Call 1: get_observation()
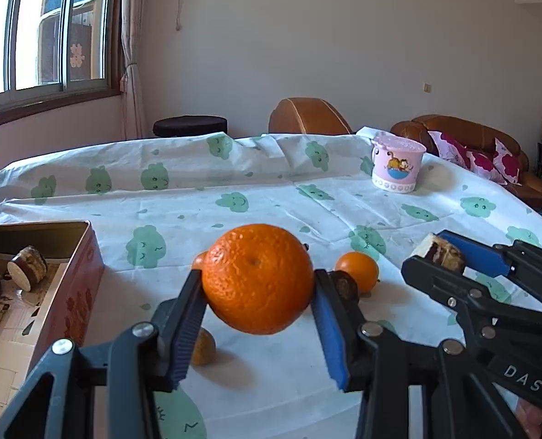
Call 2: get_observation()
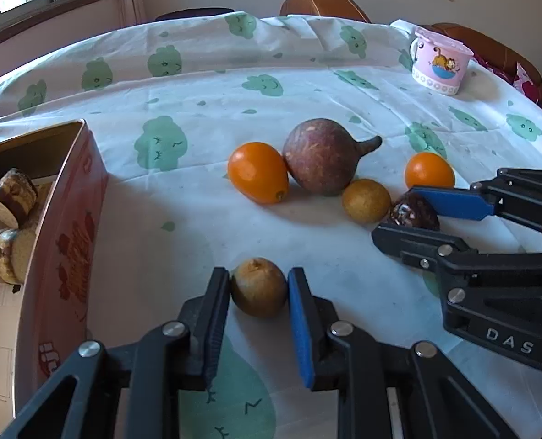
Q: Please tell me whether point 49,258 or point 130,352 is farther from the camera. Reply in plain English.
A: The more distant is point 49,258.
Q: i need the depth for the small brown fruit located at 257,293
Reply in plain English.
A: The small brown fruit located at 257,293 sits about 0.11 meters away.
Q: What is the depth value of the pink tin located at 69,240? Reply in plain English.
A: Roughly 0.11 meters from the viewpoint.
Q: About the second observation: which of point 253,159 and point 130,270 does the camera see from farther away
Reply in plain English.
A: It's point 253,159.
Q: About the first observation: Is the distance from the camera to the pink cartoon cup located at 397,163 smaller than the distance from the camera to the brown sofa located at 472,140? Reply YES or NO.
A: YES
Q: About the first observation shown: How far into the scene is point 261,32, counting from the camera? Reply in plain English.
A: Roughly 2.08 meters from the viewpoint.
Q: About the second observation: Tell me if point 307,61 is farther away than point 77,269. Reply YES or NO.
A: YES
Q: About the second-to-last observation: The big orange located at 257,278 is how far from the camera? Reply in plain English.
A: The depth is 0.10 meters.
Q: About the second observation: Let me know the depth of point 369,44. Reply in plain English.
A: Depth: 0.36 meters.
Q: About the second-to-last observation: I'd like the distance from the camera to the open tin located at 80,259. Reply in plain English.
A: The depth is 0.18 meters.
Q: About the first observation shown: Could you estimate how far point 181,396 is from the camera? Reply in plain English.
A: It's 0.13 meters away.
